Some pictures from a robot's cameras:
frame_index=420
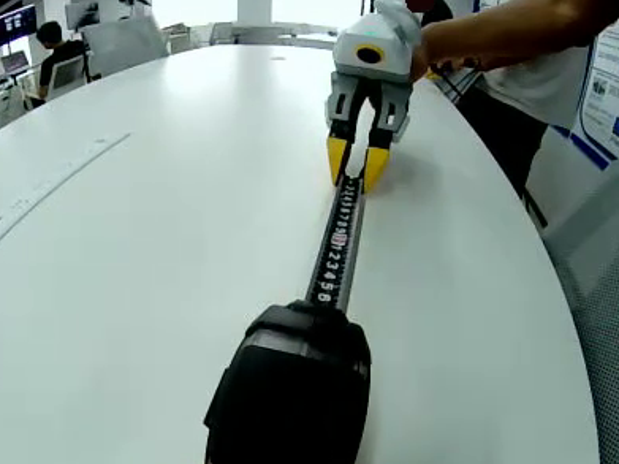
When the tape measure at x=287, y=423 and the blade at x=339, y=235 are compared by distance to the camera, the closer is the tape measure.
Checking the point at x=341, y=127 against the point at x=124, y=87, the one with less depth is the point at x=341, y=127.
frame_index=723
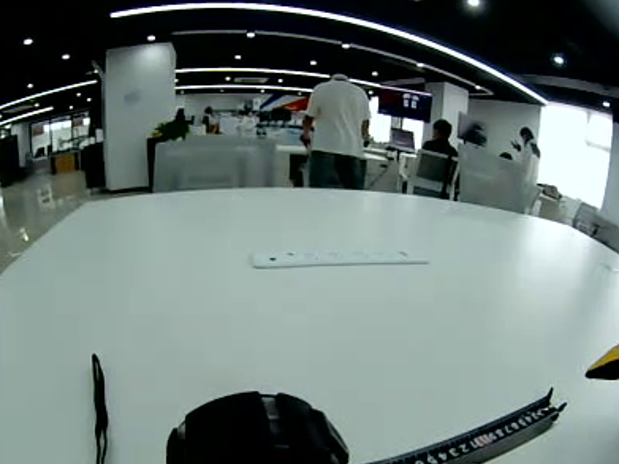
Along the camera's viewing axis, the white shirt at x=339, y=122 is 326.7 cm out.
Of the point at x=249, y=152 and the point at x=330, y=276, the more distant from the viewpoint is the point at x=249, y=152.
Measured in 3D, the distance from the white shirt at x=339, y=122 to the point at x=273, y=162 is 218.7 cm.
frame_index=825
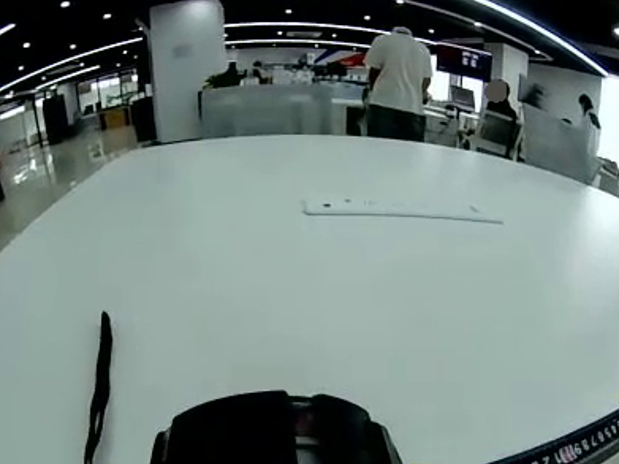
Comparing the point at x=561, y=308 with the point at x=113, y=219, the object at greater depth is the point at x=113, y=219.
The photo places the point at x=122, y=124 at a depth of 499.1 cm.
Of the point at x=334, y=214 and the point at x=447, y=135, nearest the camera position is the point at x=334, y=214.
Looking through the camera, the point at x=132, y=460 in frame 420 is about 12.1 cm away.
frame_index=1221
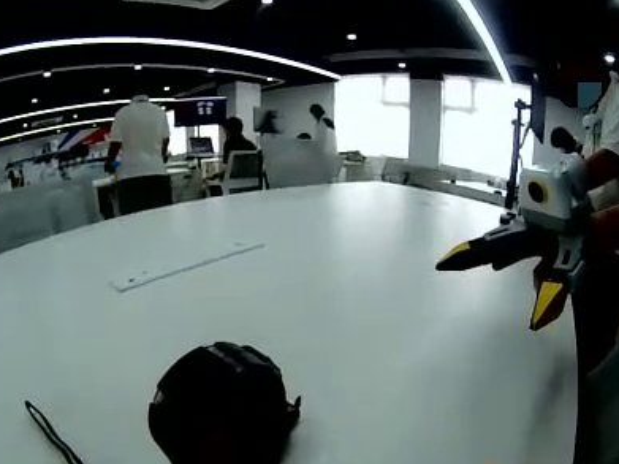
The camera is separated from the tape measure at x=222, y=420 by 14.8 cm.
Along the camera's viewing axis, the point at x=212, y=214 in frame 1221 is 93.3 cm out.
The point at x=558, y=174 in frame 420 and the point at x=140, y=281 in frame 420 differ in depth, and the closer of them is the point at x=140, y=281 in frame 420.
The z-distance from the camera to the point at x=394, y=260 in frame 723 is 54.2 cm.
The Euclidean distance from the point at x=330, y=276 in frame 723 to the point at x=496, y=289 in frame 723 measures 28.1 cm.
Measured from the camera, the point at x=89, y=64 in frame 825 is 481.7 cm away.
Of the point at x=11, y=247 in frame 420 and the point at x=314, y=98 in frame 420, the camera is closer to the point at x=11, y=247 in frame 420.
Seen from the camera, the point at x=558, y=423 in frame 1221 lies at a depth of 20.8 cm.
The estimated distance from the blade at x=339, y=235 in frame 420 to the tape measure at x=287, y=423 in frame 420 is 20.3 cm.
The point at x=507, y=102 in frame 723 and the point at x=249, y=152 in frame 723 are 676.2 cm apart.
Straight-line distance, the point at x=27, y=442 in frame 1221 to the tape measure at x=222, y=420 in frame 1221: 19.3 cm.
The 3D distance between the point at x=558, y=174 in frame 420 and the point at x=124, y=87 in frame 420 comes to 250.1 cm.
